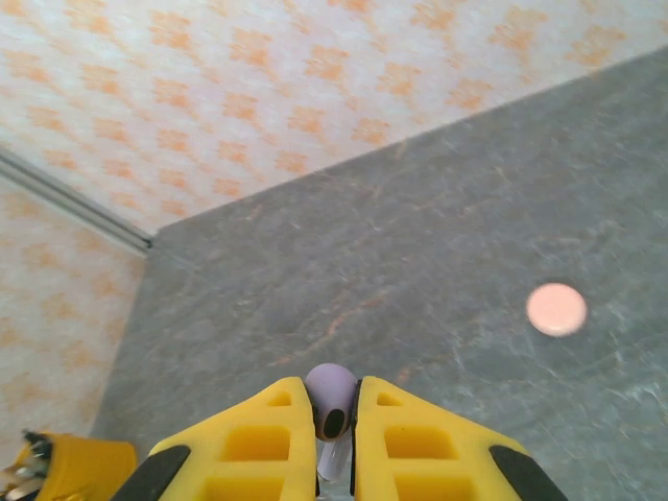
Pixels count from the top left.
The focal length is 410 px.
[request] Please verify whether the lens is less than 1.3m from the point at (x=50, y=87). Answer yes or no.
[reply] yes
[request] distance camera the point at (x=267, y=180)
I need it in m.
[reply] 0.705m
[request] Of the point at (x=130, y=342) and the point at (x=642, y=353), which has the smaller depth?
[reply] the point at (x=642, y=353)
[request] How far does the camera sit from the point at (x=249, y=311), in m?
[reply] 0.598m
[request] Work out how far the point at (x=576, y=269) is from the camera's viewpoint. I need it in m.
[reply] 0.393m
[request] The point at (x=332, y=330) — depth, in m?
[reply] 0.506m
